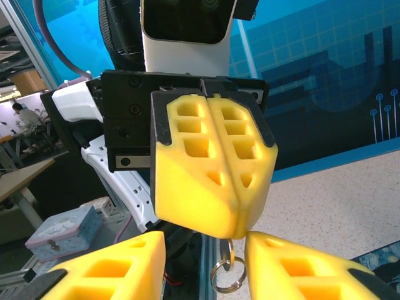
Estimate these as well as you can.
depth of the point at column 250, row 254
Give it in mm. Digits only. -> 88
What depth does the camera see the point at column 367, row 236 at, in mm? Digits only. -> 450
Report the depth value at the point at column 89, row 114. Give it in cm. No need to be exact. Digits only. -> 37
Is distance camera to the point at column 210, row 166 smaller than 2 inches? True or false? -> False.
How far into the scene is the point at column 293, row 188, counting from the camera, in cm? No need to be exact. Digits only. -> 65
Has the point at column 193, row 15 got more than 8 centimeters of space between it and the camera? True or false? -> True.
